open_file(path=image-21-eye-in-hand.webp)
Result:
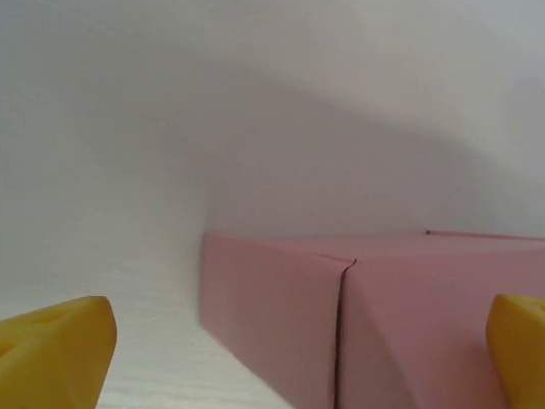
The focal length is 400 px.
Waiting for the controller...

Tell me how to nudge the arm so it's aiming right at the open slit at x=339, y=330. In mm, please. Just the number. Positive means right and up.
(+8, -6)

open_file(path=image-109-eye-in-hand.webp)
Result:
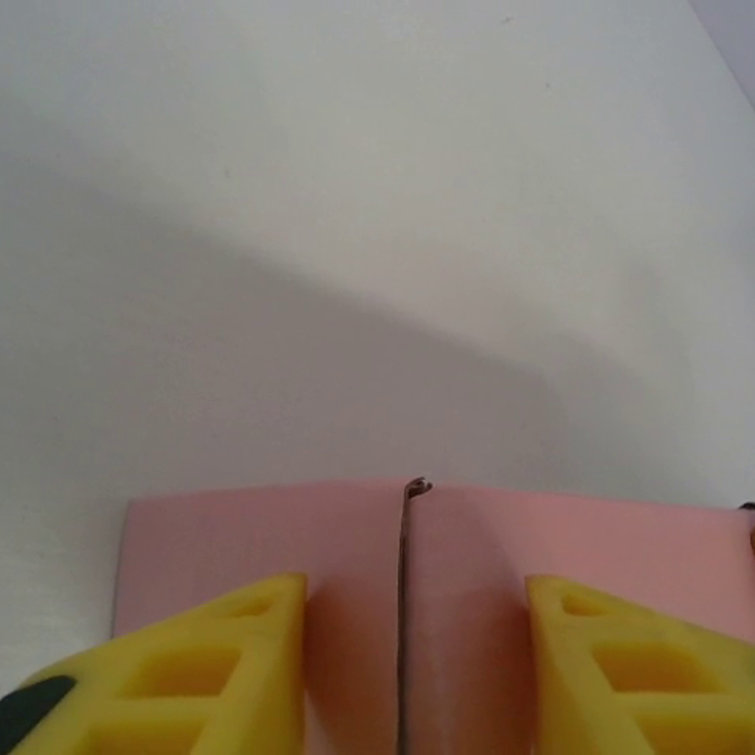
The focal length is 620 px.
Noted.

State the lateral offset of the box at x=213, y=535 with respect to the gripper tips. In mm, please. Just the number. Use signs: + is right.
-43

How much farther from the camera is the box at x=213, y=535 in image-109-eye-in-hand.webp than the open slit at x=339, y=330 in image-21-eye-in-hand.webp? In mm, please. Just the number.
28

